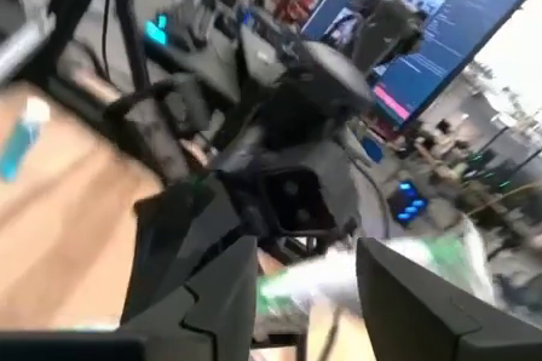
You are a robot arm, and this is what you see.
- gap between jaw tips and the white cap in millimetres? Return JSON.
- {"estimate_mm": 404}
